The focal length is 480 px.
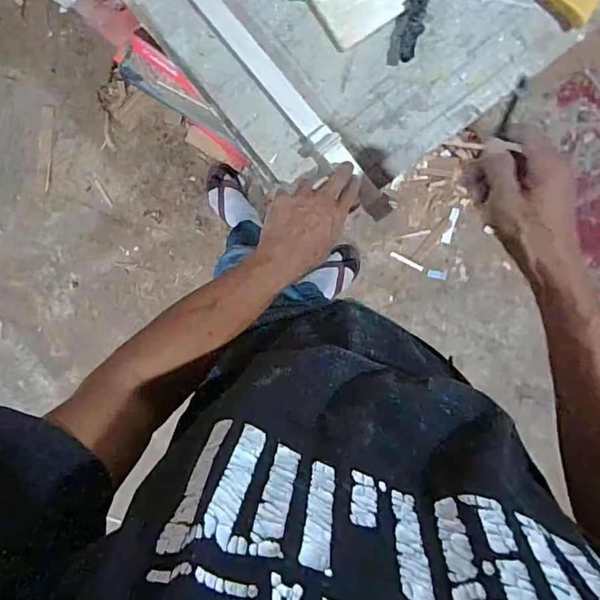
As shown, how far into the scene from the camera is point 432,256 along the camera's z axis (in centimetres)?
139.2

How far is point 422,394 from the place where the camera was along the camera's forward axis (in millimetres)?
378

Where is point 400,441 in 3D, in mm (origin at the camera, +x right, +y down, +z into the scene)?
(56, 81, 326)

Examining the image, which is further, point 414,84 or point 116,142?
point 116,142

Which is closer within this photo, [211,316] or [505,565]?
[505,565]

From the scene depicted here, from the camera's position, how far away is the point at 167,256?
4.519ft

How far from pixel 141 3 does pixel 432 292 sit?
3.534ft

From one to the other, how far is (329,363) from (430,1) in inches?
19.20

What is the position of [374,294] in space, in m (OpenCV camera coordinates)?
(0.190, -0.028, 1.409)

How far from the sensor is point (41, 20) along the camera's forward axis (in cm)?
119.0

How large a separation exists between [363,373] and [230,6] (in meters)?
0.49

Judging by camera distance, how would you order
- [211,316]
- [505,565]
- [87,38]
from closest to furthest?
[505,565] < [211,316] < [87,38]

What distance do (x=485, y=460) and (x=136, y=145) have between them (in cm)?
125.7

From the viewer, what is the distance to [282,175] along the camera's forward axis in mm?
647

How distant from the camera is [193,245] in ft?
4.51

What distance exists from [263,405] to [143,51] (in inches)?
23.88

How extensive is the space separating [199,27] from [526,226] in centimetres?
45.8

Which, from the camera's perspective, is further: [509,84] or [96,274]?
[96,274]

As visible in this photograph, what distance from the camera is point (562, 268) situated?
43.2 centimetres

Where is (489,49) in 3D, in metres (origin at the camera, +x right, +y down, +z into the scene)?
(0.232, -0.319, 0.618)

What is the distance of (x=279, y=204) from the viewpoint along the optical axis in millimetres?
541

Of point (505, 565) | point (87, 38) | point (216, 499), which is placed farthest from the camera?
point (87, 38)

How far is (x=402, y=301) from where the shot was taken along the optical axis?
1.43 m
